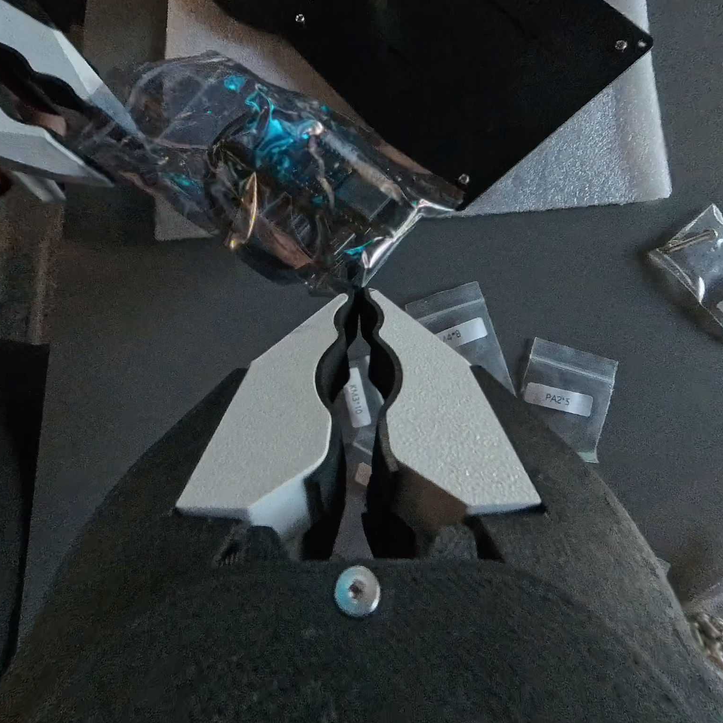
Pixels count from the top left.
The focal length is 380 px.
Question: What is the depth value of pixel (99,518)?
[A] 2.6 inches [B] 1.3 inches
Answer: A

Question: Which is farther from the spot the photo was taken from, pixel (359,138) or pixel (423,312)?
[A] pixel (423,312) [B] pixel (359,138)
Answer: A

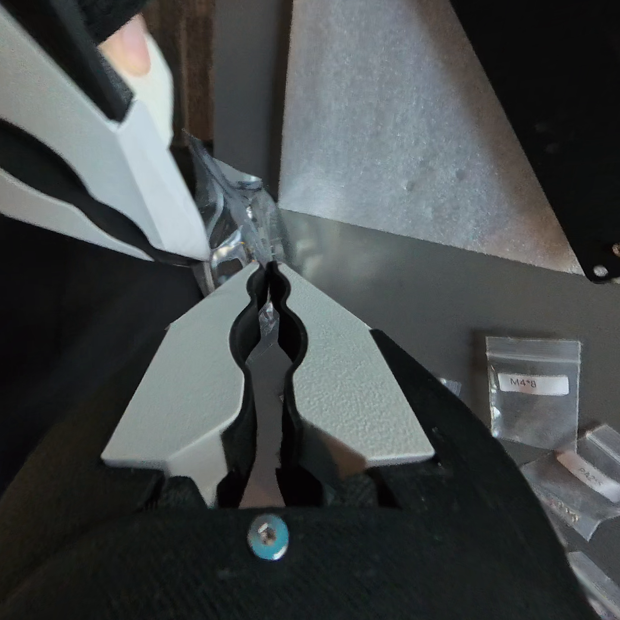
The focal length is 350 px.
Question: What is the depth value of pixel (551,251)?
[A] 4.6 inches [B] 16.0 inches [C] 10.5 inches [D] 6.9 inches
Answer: D

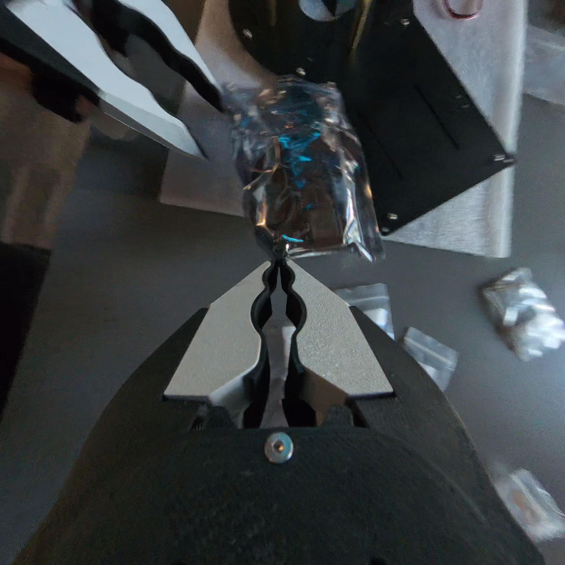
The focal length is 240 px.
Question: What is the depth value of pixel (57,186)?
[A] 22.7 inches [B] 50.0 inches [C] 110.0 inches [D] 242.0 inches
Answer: B

